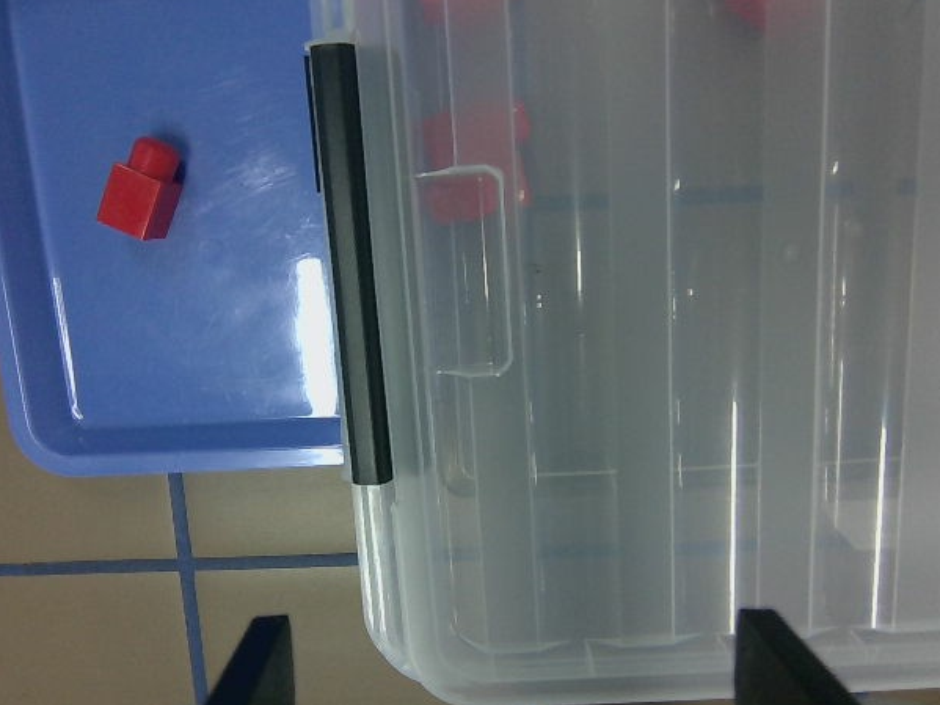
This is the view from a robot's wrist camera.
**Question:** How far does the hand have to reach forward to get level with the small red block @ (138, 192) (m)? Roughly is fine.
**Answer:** 0.29 metres

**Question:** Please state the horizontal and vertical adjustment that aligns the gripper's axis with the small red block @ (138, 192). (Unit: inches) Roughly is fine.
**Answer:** 8 inches to the left, 5 inches up

